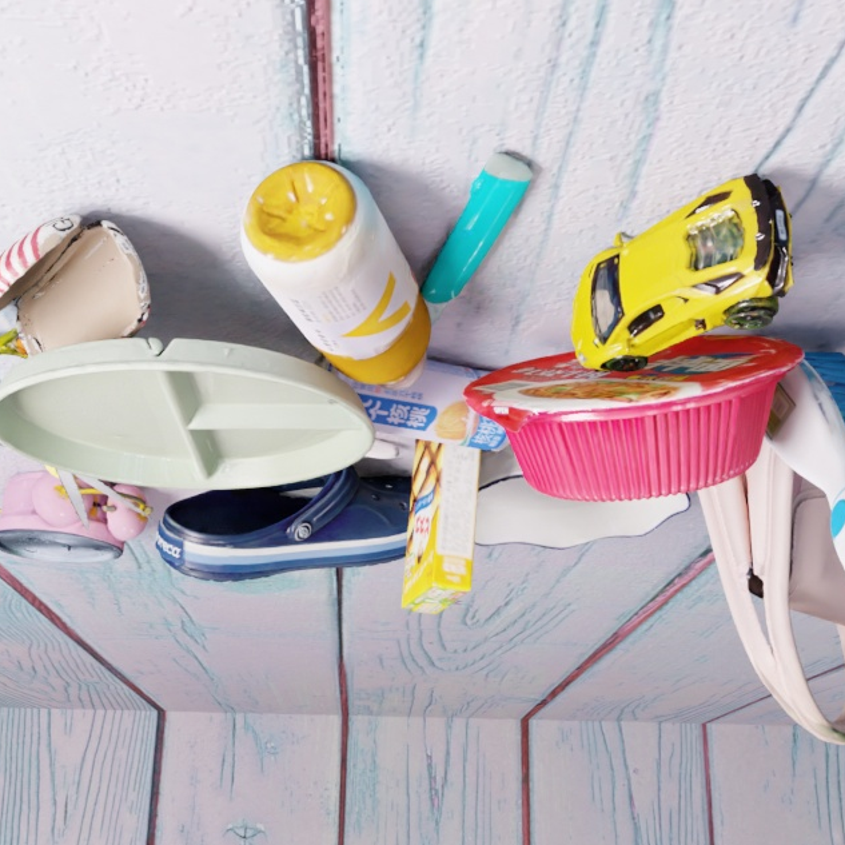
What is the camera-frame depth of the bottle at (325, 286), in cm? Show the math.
Edge pixels: (279, 168), (403, 380)
True span across the view ≈ 13.2 cm
Span in pixels = √((403 − 279)² + (380 − 168)²) = 246 px
Focal length ≈ 1220 px
Distance from the camera = focal length × true span / span in pixels = 1220 × 13.2 / 246 = 65.5 cm
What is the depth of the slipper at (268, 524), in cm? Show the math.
Edge pixels: (156, 540), (408, 510)
True span across the view ≈ 20.6 cm
Span in pixels = √((408 − 156)² + (540 − 510)²) = 254 px
Distance from the camera = focal length × true span / span in pixels = 1220 × 20.6 / 254 = 98.9 cm
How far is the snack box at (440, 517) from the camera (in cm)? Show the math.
Edge pixels: (448, 444), (434, 613)
True span across the view ≈ 12.6 cm
Span in pixels = √((448 − 434)² + (613 − 444)²) = 170 px
Distance from the camera = focal length × true span / span in pixels = 1220 × 12.6 / 170 = 90.4 cm
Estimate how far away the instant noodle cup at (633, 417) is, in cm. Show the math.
Edge pixels: (465, 400), (803, 357)
True span across the view ≈ 19.5 cm
Span in pixels = √((803 − 465)² + (400 − 357)²) = 341 px
Distance from the camera = focal length × true span / span in pixels = 1220 × 19.5 / 341 = 69.8 cm
